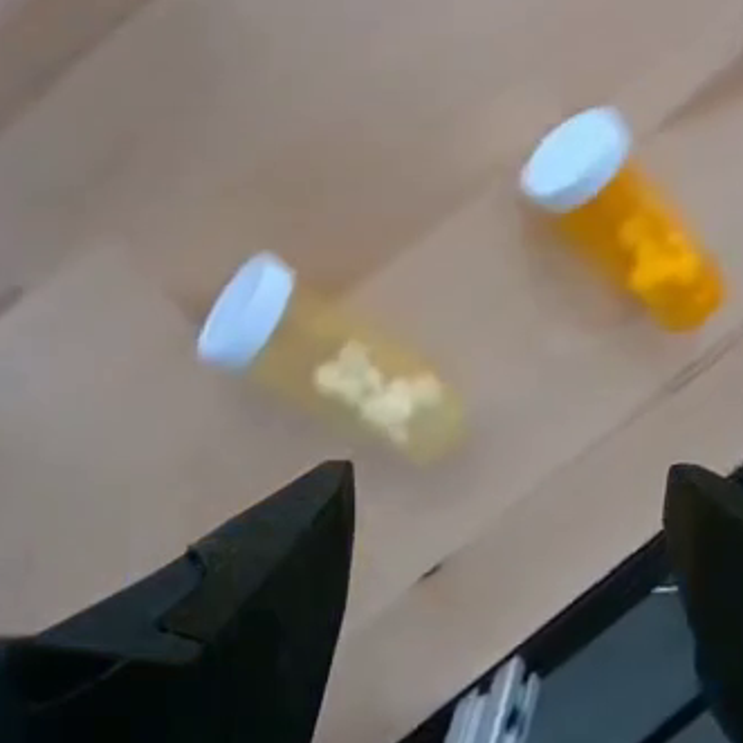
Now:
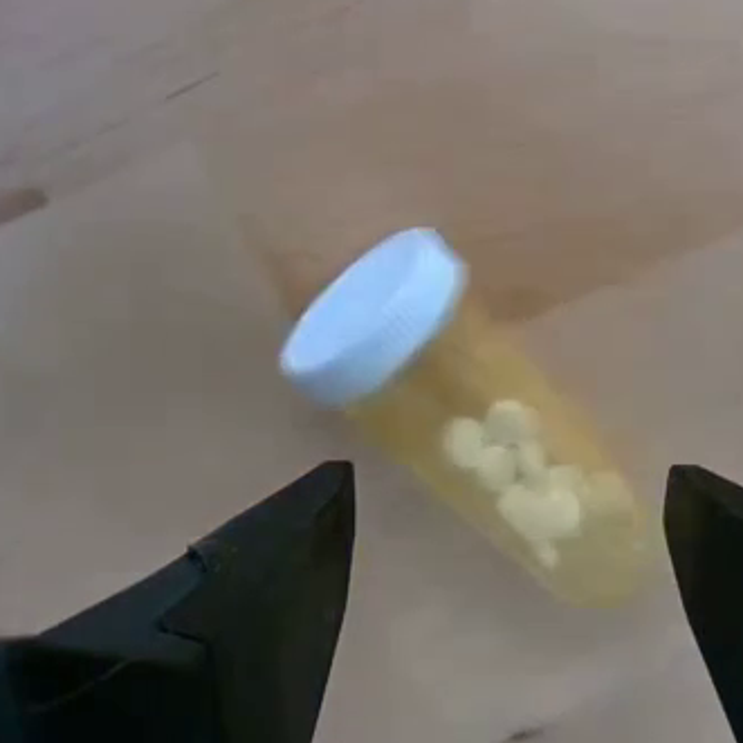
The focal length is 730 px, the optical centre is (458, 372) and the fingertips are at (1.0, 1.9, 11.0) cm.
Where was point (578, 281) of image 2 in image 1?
[369, 263]
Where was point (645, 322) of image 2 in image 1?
[420, 277]
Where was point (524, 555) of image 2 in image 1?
[388, 439]
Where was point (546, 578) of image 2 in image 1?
[406, 450]
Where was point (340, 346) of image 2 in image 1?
[229, 335]
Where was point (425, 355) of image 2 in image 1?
[285, 329]
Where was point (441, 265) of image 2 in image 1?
[279, 274]
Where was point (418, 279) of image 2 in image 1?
[266, 285]
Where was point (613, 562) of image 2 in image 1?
[448, 432]
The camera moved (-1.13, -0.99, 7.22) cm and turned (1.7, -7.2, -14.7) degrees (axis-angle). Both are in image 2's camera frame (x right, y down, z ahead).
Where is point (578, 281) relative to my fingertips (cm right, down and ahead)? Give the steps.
In image 1: (369, 263)
Lens distortion: small
Corrected for the turn = (369, 263) rotated by (-1.7, 7.2, 14.7) degrees = (488, 278)
Disparity in x = 488 - 578 = -90 px
Pixels from centre = 488 - 458 = 30 px
Depth = (focal length × move right - pixels from centre × move ahead) / disparity = (730 × (-1.13) - 30 × 7.22) / (-90) = (-824.9 - 216.6) / (-90) = -1041.5 / (-90) = 11.6 cm
Right of the camera = (x - centre x) × depth / focal length = (578 - 458) × 11.6 / 730 = 1.9 cm
Down from the camera = (y - centre y) × depth / focal length = (281 - 372) × 11.6 / 730 = -1.4 cm
From the fingertips = (right, down, depth) - fingertips = (1.9, -1.4, 11.6) - (1.0, 1.9, 11.0) = (0.9, -3.3, 0.6) cm
If I closed now, would that point be between the fingertips? no
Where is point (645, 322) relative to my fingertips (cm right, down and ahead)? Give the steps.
In image 1: (420, 277)
Lens distortion: small
Corrected for the turn = (420, 277) rotated by (-1.7, 7.2, 14.7) degrees = (533, 304)
Disparity in x = 533 - 645 = -112 px
Pixels from centre = 533 - 458 = 75 px
Depth = (focal length × move right - pixels from centre × move ahead) / disparity = (730 × (-1.13) - 75 × 7.22) / (-112) = (-824.9 - 541.5) / (-112) = -1366.4 / (-112) = 12.2 cm
Right of the camera = (x - centre x) × depth / focal length = (645 - 458) × 12.2 / 730 = 3.1 cm
Down from the camera = (y - centre y) × depth / focal length = (322 - 372) × 12.2 / 730 = -0.8 cm
From the fingertips = (right, down, depth) - fingertips = (3.1, -0.8, 12.2) - (1.0, 1.9, 11.0) = (2.1, -2.7, 1.2) cm
If I closed now, would that point be between the fingertips? no
